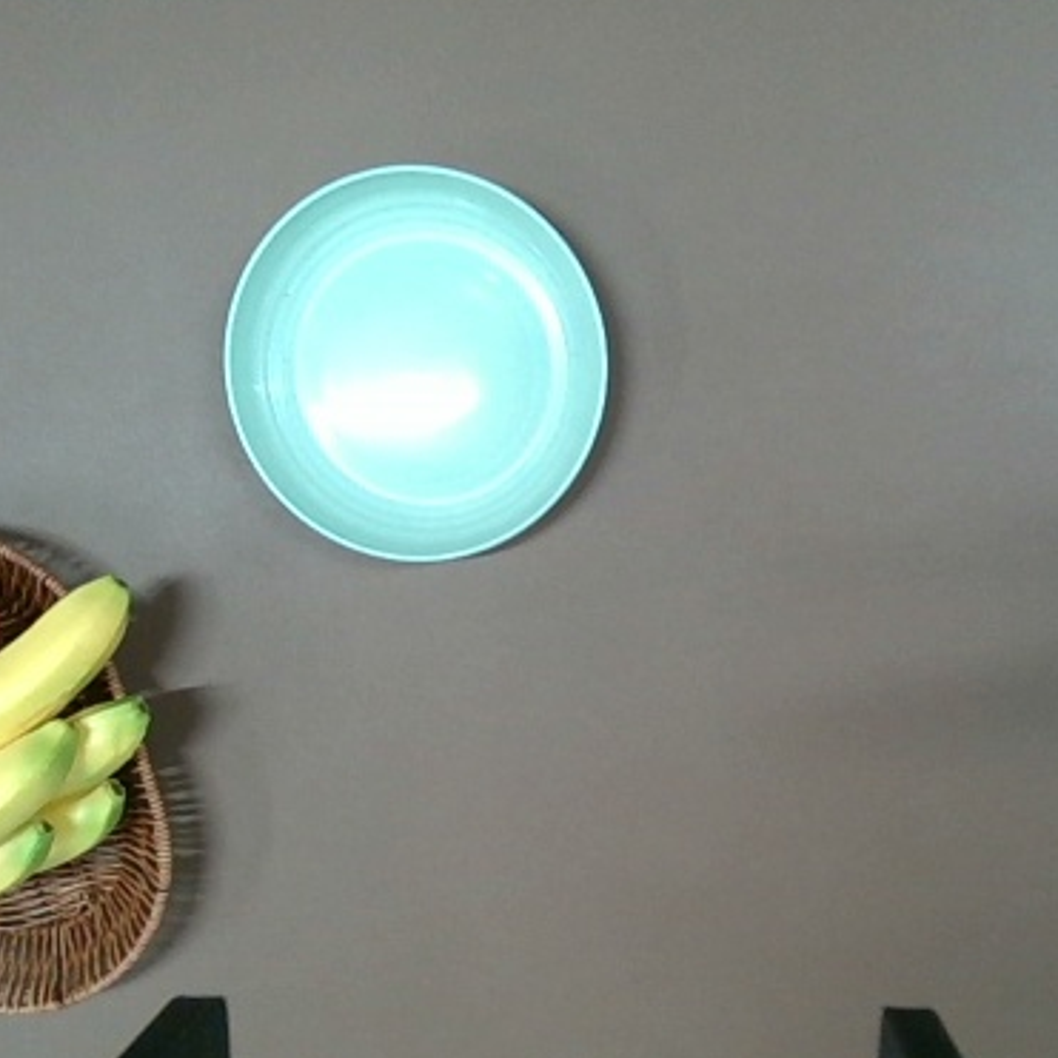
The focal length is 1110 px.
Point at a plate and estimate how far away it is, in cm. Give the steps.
Pixel: (417, 349)
Opposite edges: (416, 166), (416, 560)
Apparent span = 560 - 166 = 394 px
Actual span ≈ 19.8 cm
Depth = focal length * actual span / apparent span = 1110 * 19.8 / 394 = 55.8 cm
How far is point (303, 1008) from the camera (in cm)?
65.0
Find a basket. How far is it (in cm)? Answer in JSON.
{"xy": [49, 942], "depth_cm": 63.3}
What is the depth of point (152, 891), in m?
0.61
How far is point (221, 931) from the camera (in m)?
0.64
